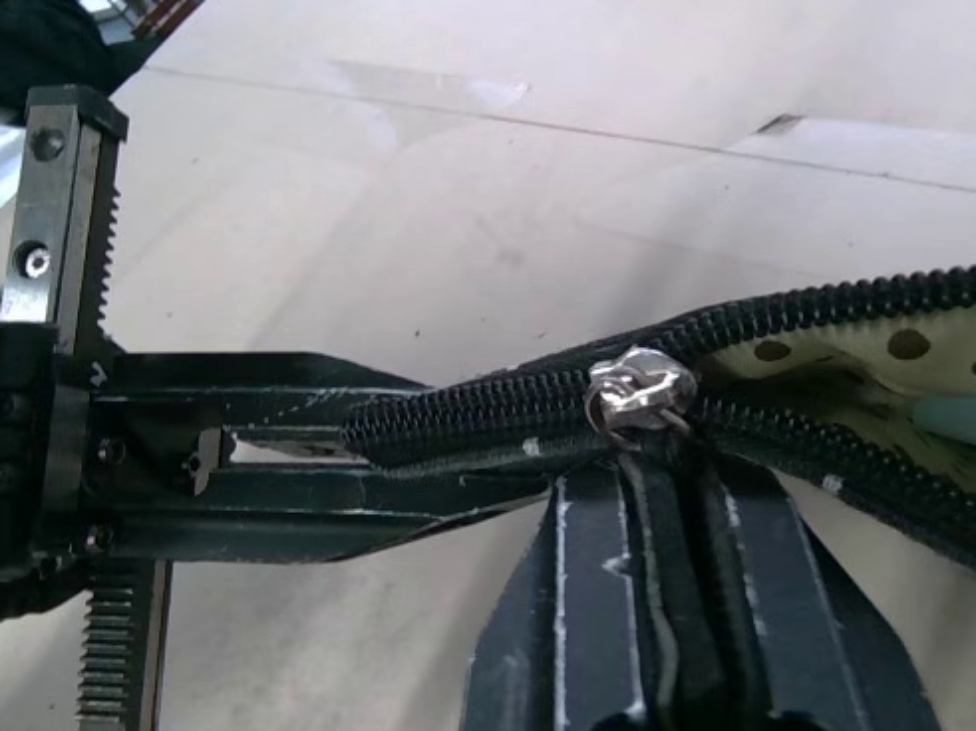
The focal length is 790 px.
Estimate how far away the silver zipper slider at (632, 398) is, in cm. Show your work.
Real size ≈ 1.3 cm
Opposite edges: (587, 411), (696, 381)
Size in pixels = √((696 − 587)² + (411 − 381)²) = 113 px
Distance from the camera = focal length × real size / size in pixels = 790 × 1.3 / 113 = 9.1 cm
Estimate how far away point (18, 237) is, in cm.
13.0
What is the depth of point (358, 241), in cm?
30.2
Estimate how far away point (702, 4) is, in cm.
29.6
